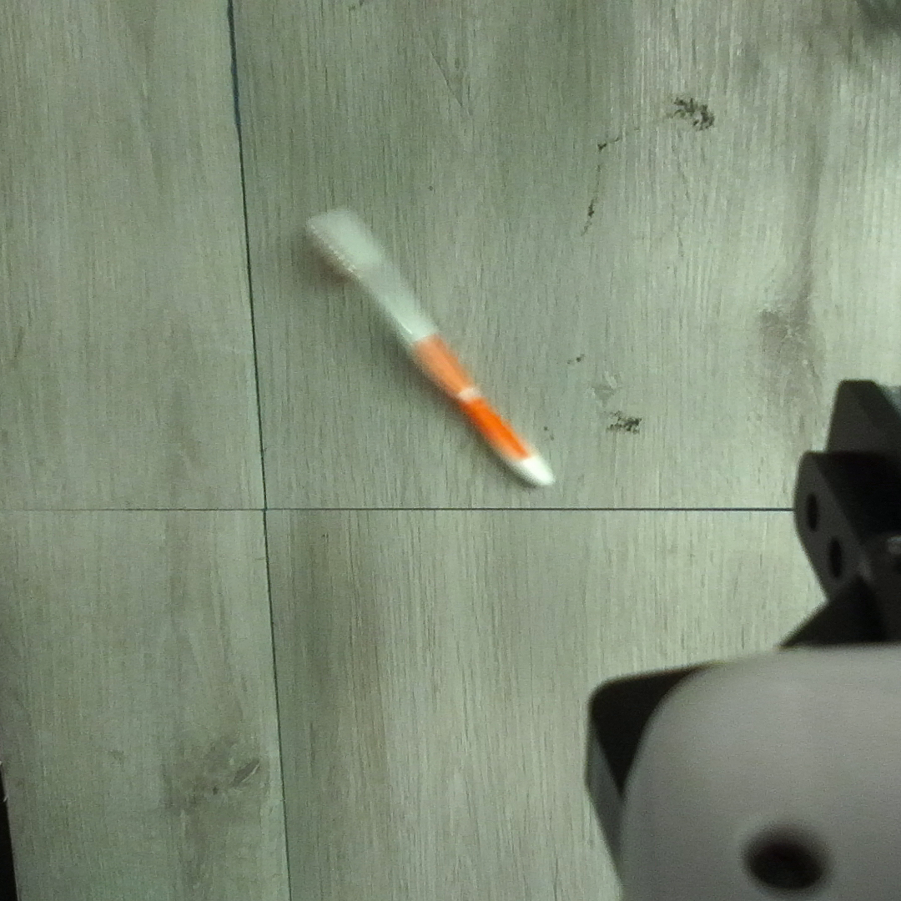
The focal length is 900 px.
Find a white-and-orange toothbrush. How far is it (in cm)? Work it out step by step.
Pixel: (341, 236)
Edges: (322, 213), (548, 485)
Apparent size = √((548 - 322)² + (485 - 213)²) = 354 px
True size ≈ 16.4 cm
Distance = focal length × true size / apparent size = 900 × 16.4 / 354 = 41.7 cm
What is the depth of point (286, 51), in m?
0.407
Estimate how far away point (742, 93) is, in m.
0.385
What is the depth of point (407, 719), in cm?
44.7
